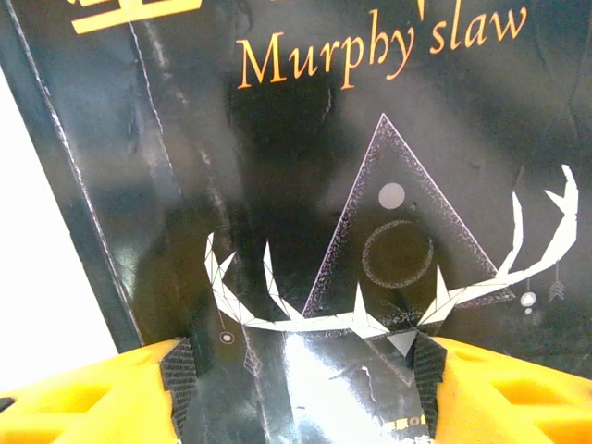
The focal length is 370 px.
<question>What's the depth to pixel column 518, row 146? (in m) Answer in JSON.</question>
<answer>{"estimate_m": 0.080}</answer>
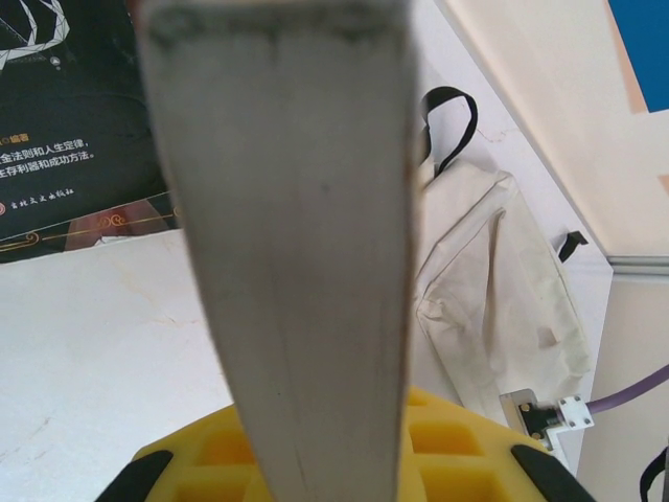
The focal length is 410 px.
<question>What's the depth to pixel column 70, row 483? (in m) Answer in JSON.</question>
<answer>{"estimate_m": 0.224}</answer>
